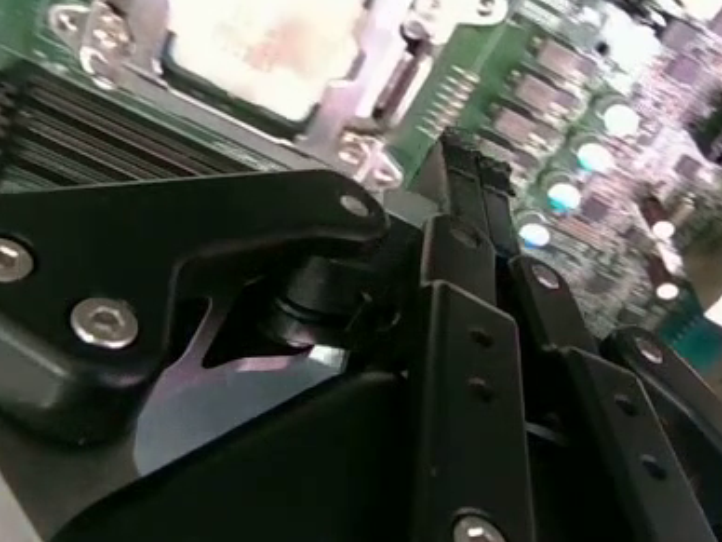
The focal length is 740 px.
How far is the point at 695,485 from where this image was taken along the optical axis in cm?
10.0

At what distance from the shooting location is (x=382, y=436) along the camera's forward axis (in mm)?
80

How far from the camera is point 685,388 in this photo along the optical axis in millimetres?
110

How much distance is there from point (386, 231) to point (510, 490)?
5.1 cm

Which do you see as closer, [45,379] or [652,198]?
[45,379]

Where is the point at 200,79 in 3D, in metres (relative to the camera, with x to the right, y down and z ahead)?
(-0.042, -0.050, 0.194)

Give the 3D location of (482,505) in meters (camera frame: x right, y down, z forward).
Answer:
(0.011, 0.021, 0.067)

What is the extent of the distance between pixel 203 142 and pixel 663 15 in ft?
0.411

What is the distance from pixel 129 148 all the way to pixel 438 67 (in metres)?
0.091

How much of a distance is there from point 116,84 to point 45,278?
14.1cm

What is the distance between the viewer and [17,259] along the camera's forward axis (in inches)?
2.95

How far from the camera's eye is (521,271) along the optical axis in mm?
120

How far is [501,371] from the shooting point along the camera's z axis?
8.7 centimetres

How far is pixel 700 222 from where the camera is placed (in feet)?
0.687

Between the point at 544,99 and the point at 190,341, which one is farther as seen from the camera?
the point at 544,99

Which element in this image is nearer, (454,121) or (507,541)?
(507,541)

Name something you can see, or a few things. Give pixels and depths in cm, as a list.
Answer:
- cpu [261, 10]: 18.0 cm

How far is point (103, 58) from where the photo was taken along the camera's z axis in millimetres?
195
